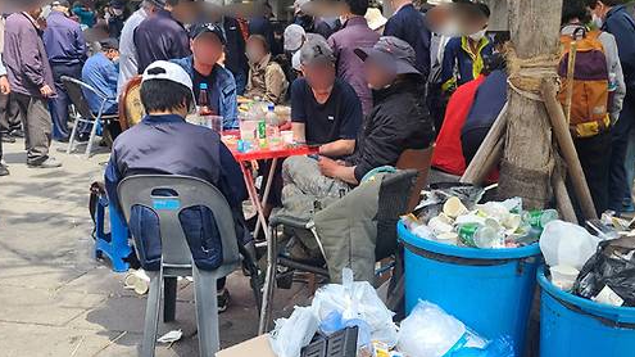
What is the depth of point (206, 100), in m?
5.105
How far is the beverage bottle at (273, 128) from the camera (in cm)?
515.2
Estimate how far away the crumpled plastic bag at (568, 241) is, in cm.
281.2
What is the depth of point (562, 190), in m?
3.451
